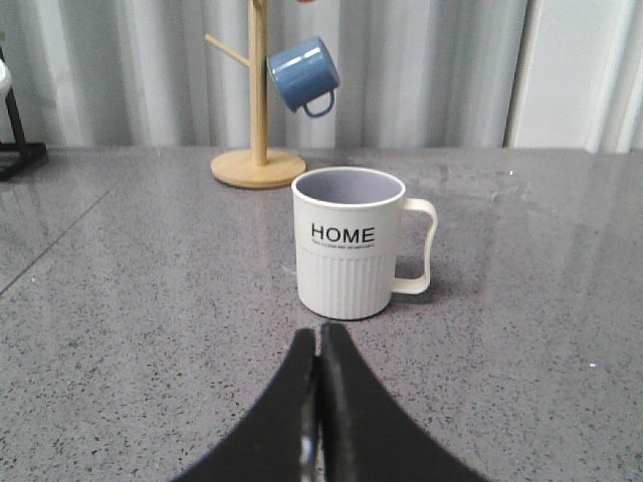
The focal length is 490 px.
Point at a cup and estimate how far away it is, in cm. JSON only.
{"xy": [347, 208], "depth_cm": 32.5}
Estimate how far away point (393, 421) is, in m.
0.074
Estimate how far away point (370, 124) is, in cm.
78.6
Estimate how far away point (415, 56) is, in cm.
74.0
